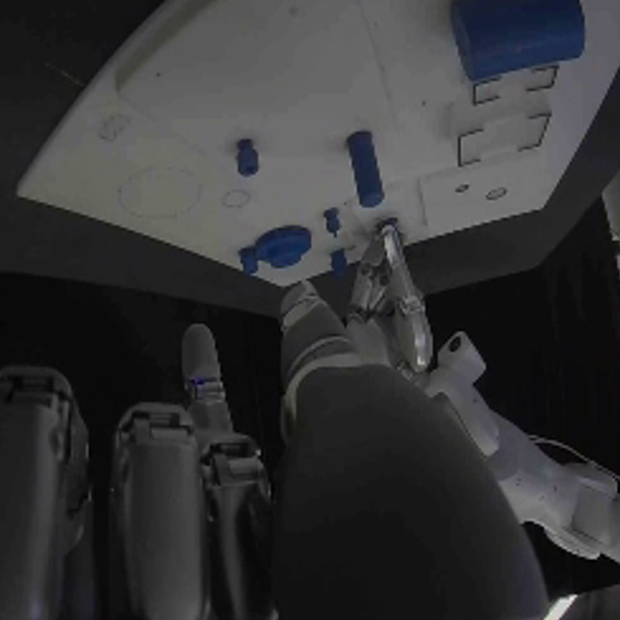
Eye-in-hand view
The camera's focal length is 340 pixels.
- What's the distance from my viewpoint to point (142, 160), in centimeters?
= 20.2
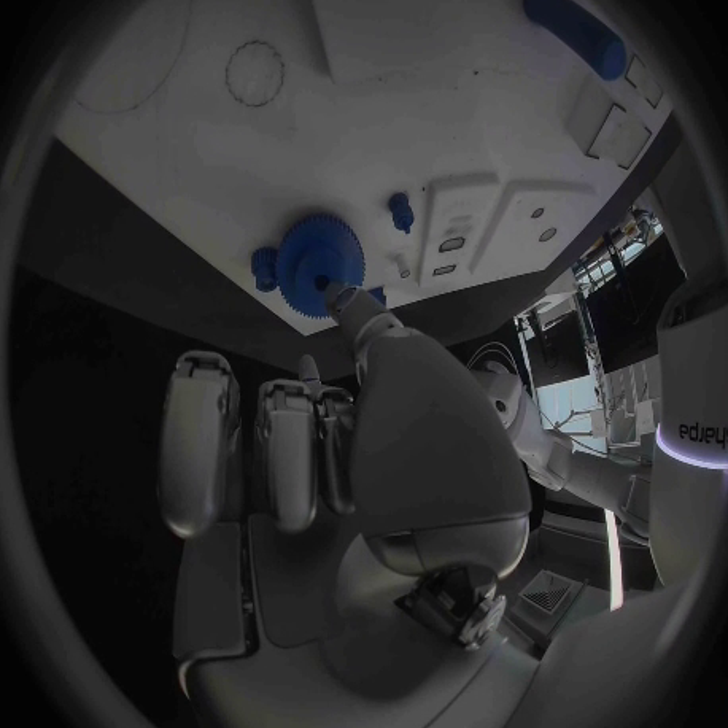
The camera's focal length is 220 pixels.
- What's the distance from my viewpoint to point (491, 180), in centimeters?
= 11.1
